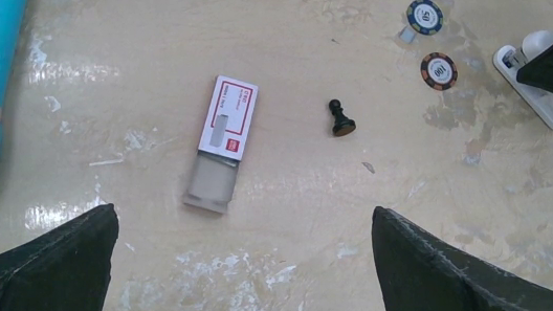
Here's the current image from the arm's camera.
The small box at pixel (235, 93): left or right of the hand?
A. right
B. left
B
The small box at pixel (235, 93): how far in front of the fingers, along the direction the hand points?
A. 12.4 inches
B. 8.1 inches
B
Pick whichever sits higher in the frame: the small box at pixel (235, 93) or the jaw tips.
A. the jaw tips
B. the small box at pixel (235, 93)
B
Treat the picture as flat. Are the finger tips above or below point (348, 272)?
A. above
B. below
A
